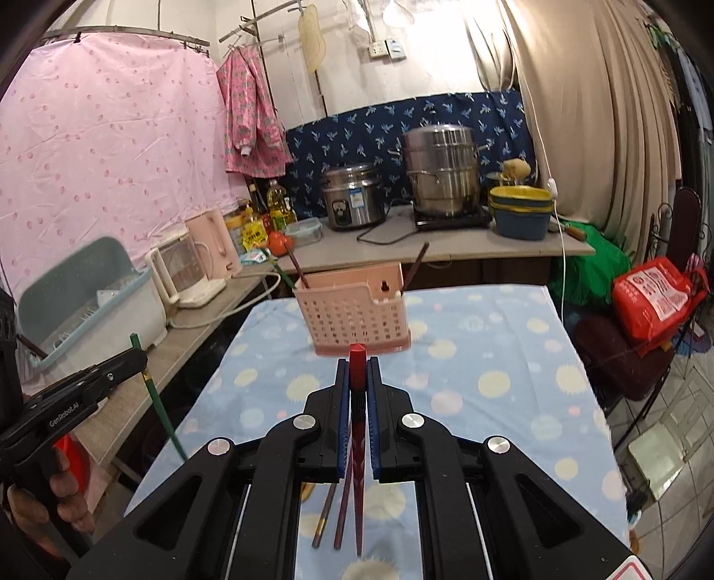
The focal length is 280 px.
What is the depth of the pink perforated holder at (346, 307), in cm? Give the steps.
True size ~ 18.2 cm
Edge pixels: (304, 319), (405, 305)
Size in pixels = sqrt((405 - 304)**2 + (319 - 305)**2) = 102 px
Depth = focal length * true size / size in pixels = 280 * 18.2 / 102 = 50.0 cm
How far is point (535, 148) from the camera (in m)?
0.859
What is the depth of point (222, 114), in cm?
101.1
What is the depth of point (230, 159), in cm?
104.6
